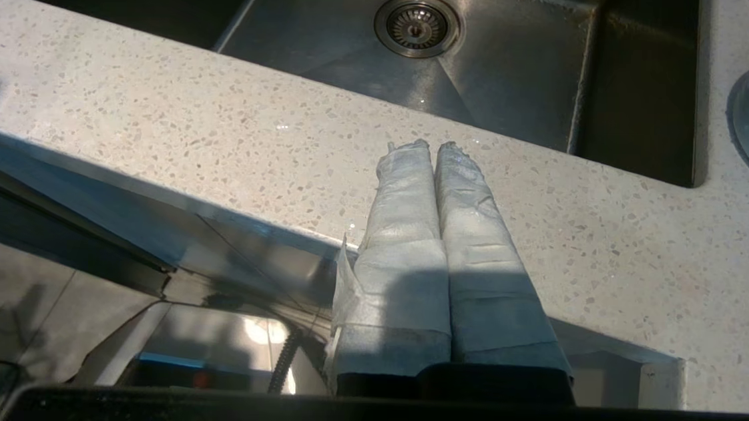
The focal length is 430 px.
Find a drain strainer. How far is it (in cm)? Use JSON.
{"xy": [415, 18], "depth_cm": 62.8}
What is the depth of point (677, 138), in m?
0.32
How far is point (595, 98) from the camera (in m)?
0.54
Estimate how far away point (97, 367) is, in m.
0.74
